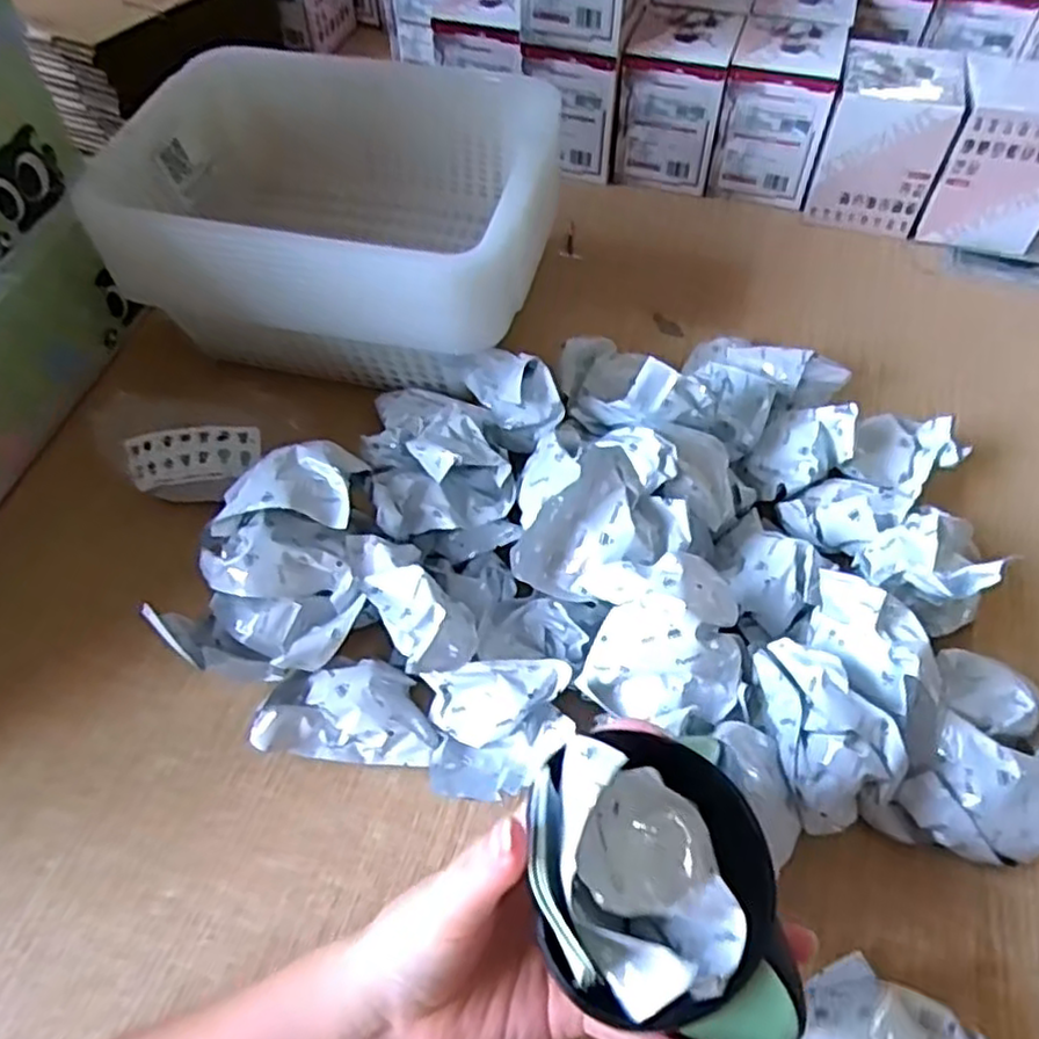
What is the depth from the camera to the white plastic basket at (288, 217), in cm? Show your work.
Edge pixels: (74, 204), (557, 204)
Physical size across the view ≈ 32.8 cm
Size in the image = 557 - 74 = 483 px
Focal length ≈ 780 px
Distance from the camera = focal length × physical size / size in the image = 780 × 32.8 / 483 = 53.0 cm
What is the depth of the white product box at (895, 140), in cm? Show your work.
Edge pixels: (914, 46), (863, 231)
Physical size across the view ≈ 15.4 cm
Size in the image = √((914 - 863)² + (231 - 46)²) = 192 px
Distance from the camera = focal length × physical size / size in the image = 780 × 15.4 / 192 = 62.6 cm
